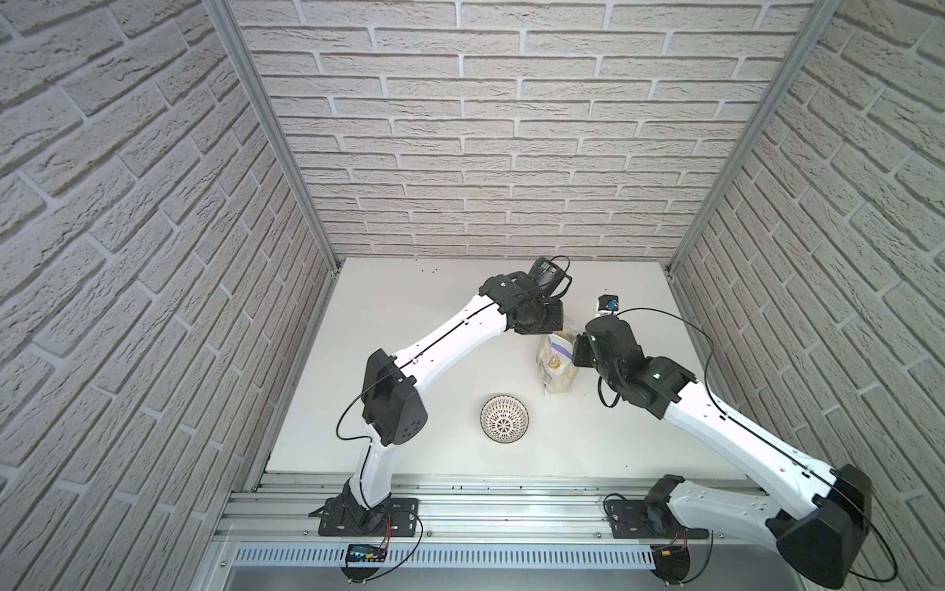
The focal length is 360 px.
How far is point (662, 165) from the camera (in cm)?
98.4
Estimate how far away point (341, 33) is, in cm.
75.2
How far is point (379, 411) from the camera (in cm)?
52.2
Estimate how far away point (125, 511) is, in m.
0.546
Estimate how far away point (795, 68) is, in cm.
77.2
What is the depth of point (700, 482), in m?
0.637
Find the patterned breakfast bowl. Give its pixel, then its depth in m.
(504, 418), 0.879 m
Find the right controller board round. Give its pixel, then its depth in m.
(672, 563), 0.703 m
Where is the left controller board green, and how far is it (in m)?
(357, 553), 0.733 m
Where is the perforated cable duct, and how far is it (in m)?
(330, 555), 0.712 m
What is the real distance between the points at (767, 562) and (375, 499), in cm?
78.2
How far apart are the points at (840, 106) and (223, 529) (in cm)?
148.9
